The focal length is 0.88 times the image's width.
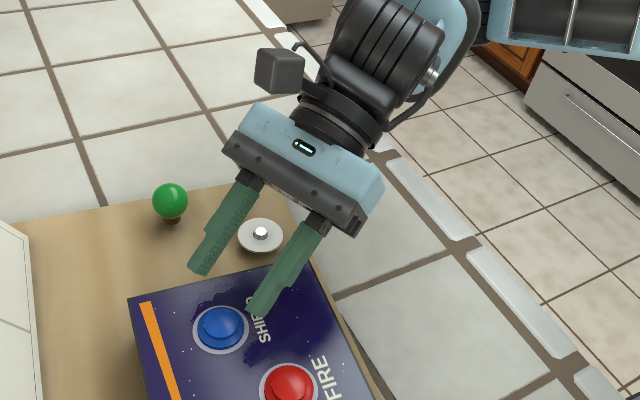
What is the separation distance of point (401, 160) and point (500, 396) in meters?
0.30

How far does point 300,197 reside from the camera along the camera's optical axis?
39.5cm

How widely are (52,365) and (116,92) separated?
379mm

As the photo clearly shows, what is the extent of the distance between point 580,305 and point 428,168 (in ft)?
2.31

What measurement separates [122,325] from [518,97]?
2.39 meters

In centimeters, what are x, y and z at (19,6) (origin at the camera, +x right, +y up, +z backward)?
(-43.7, 28.2, -82.5)

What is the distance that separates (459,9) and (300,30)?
2340mm

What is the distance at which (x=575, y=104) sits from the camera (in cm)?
218.4

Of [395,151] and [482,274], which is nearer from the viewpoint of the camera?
[482,274]

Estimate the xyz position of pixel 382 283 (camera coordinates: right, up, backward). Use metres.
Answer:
(0.062, -0.082, -0.559)

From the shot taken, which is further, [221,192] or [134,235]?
[221,192]

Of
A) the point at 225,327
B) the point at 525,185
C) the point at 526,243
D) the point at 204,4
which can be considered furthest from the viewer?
the point at 525,185

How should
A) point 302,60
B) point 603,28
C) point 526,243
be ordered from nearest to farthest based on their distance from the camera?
point 302,60 → point 603,28 → point 526,243

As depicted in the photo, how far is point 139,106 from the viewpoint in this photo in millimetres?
701

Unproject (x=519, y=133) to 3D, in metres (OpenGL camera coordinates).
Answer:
(0.829, 0.276, -2.356)

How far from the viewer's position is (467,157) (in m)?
2.20

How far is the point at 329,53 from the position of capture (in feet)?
1.38

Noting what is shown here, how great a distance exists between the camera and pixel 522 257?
1.87m

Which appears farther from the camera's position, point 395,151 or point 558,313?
point 558,313

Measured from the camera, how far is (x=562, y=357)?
20.75 inches

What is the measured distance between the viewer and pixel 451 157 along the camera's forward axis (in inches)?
86.17

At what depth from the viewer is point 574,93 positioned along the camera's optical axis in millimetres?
2216

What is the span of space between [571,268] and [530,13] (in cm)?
144.0
